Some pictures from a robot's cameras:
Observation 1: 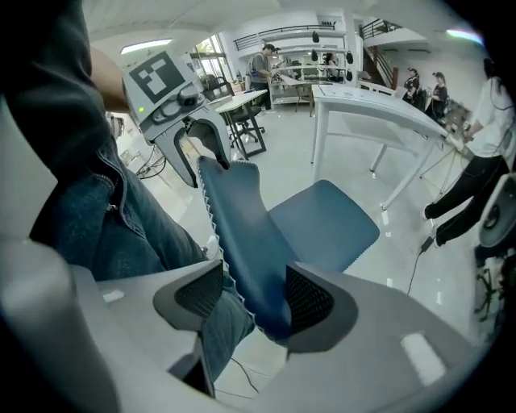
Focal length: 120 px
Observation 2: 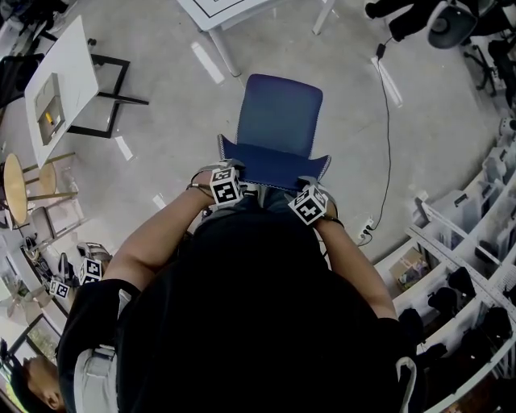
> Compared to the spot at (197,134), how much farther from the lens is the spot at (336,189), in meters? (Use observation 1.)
About 0.327 meters
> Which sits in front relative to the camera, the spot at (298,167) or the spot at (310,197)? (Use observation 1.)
The spot at (310,197)
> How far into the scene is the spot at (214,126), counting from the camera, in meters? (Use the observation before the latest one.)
About 0.170 meters
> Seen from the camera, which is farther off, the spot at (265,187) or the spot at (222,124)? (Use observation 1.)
The spot at (265,187)
